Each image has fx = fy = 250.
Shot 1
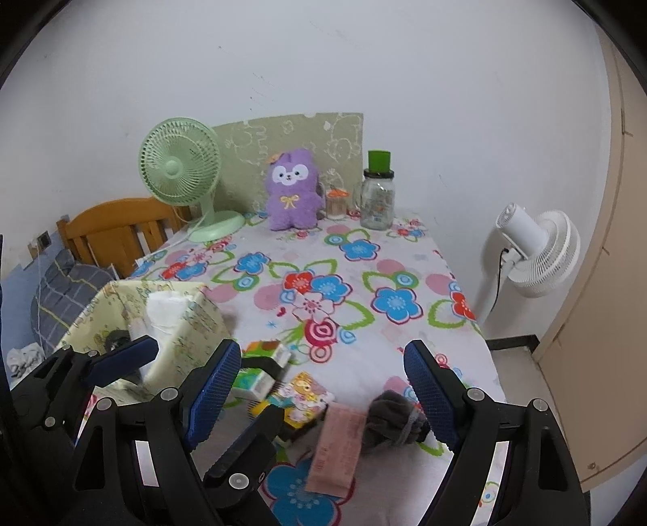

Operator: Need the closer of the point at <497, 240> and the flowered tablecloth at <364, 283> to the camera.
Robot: the flowered tablecloth at <364, 283>
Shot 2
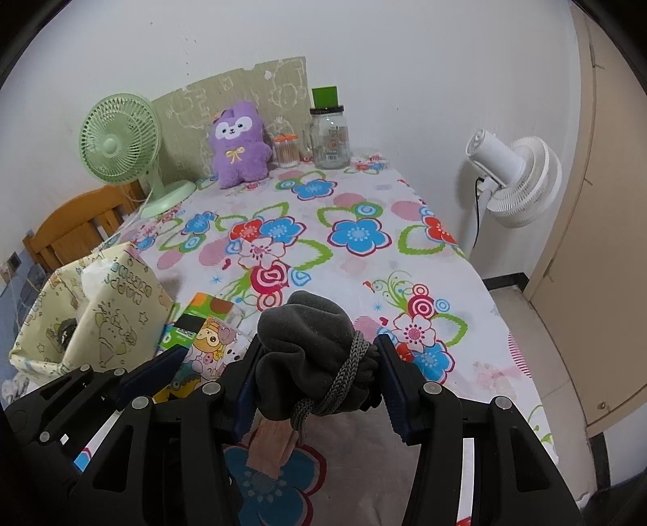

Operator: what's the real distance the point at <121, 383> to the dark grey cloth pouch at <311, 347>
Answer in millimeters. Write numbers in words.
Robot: ninety-eight millimetres
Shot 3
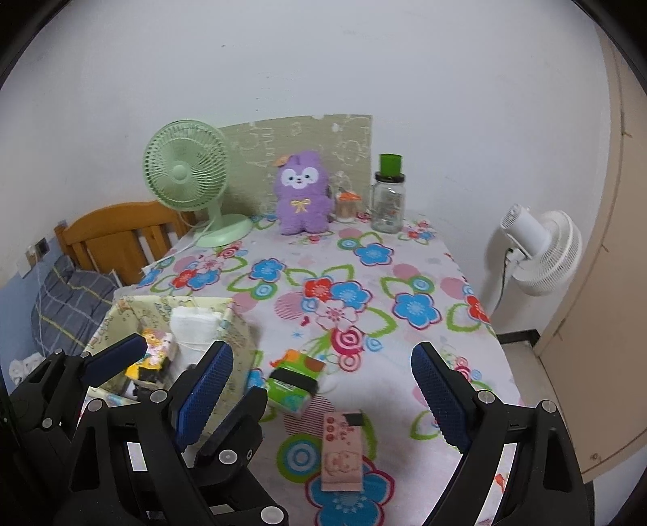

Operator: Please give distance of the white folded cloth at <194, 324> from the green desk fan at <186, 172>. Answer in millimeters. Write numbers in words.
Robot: three hundred fifty-two millimetres
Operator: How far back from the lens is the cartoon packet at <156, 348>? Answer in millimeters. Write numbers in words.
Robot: two hundred fifty-one millimetres
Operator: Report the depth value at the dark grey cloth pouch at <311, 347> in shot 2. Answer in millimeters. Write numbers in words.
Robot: ninety-four millimetres
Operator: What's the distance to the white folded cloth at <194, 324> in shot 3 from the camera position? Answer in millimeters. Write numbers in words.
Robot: two hundred fifty-six millimetres
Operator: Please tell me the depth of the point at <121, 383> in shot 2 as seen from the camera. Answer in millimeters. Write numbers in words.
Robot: eighty-five millimetres
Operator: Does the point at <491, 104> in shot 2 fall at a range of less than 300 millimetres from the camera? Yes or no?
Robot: no
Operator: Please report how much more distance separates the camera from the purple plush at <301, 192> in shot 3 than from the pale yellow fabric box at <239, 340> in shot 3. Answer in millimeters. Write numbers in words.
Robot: three hundred two millimetres
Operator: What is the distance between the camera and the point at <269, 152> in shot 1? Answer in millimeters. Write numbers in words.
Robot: six hundred thirty-two millimetres
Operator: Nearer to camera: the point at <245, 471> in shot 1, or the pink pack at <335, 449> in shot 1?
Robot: the point at <245, 471> in shot 1
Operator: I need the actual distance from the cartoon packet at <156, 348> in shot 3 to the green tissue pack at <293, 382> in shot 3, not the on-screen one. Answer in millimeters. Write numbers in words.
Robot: one hundred seventy-seven millimetres
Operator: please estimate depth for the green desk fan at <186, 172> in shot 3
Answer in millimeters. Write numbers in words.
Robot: four hundred thirty-three millimetres
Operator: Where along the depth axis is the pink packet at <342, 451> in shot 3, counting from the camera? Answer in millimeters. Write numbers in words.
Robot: two hundred six millimetres
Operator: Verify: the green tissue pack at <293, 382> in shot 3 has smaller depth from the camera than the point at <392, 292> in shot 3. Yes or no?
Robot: yes
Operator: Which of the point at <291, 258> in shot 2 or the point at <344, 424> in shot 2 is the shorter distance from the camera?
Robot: the point at <344, 424> in shot 2
